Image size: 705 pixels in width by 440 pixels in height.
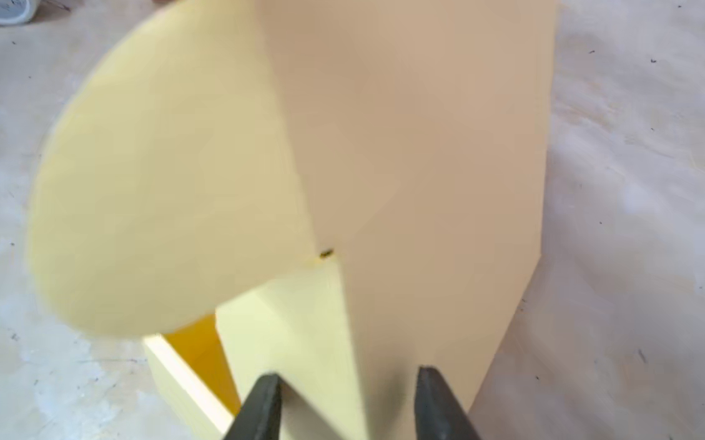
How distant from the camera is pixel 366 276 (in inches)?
3.20

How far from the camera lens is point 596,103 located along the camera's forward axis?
12.76 inches

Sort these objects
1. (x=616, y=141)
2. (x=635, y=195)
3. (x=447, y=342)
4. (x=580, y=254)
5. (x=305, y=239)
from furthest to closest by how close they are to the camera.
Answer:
(x=616, y=141) → (x=635, y=195) → (x=580, y=254) → (x=447, y=342) → (x=305, y=239)

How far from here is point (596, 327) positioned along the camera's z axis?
0.23 metres

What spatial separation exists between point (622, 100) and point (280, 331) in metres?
0.34

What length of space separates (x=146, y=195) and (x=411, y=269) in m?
0.06

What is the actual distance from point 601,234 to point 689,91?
0.552 feet

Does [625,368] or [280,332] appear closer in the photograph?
[280,332]

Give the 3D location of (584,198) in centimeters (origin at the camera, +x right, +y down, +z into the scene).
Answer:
(14.9, -1.5, 27.6)

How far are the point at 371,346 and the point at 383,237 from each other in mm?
20

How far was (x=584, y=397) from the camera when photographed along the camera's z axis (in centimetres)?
21.5

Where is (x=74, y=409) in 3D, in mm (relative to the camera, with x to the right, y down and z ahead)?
(-138, 86, 218)

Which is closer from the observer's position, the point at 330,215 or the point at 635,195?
the point at 330,215

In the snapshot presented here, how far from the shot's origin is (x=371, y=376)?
0.09 meters

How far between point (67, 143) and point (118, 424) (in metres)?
0.21

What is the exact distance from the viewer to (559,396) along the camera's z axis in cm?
21.5

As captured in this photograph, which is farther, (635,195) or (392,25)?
(635,195)

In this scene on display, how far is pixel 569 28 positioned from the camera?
37.9 centimetres

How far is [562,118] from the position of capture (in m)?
0.32

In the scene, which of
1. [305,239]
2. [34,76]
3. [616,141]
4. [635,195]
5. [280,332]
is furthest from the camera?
[34,76]

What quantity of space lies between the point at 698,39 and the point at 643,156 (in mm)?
170

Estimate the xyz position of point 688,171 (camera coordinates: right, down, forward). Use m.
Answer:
(0.225, -0.032, 0.285)

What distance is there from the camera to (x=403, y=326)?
9.8cm
